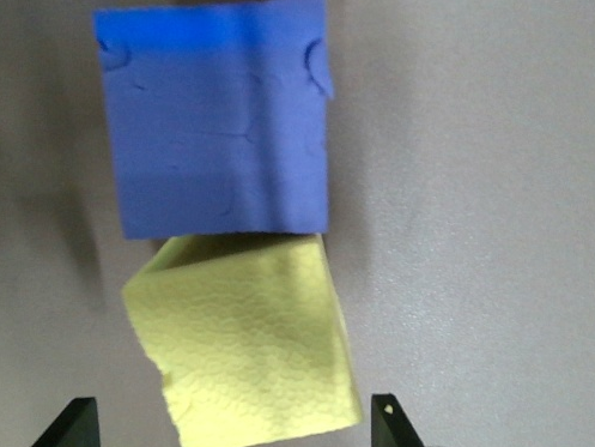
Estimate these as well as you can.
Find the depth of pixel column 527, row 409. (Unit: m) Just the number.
0.208
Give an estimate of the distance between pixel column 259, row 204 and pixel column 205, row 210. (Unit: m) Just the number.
0.015
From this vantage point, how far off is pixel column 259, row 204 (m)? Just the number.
0.128
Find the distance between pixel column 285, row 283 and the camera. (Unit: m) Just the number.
0.130
